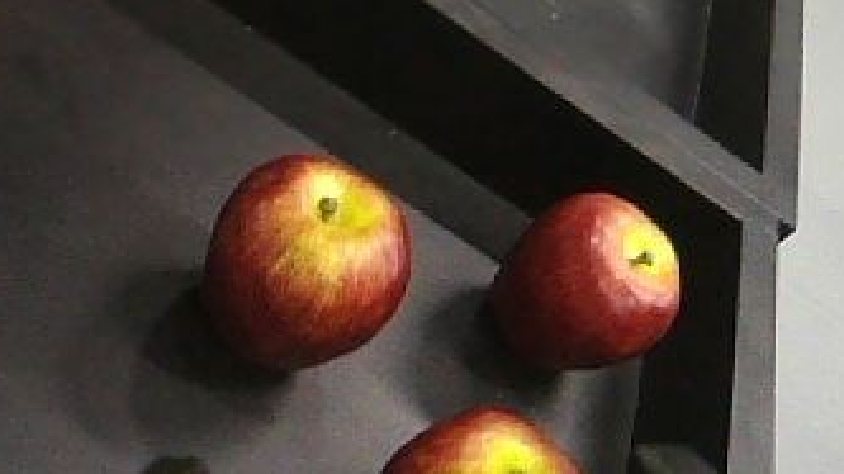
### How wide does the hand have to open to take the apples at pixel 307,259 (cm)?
Approx. 7.3 cm.

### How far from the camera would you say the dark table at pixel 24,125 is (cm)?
Approx. 51.3 cm.

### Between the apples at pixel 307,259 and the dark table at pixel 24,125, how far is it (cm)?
Approx. 15.0 cm.

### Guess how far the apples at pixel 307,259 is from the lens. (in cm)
Approx. 44.6 cm.

